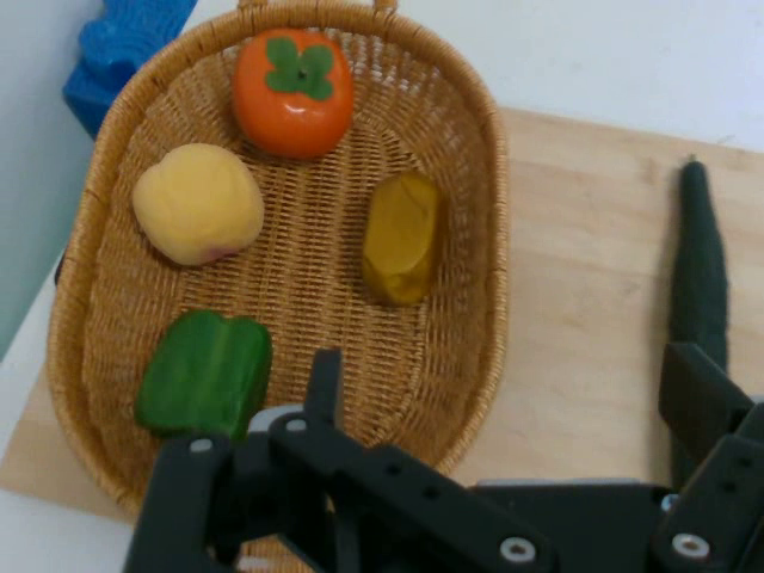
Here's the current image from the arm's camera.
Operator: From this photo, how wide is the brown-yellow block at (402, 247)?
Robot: Approximately 1.9 inches.
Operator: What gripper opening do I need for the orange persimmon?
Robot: Approximately 3.2 inches.
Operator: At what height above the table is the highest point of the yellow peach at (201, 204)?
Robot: Approximately 3.6 inches.
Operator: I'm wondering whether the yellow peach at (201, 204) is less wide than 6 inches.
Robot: Yes.
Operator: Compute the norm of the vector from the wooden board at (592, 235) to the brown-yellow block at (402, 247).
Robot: Approximately 6.0 inches.
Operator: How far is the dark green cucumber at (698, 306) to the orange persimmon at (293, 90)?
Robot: Approximately 11.8 inches.
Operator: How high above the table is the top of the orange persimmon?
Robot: Approximately 3.6 inches.
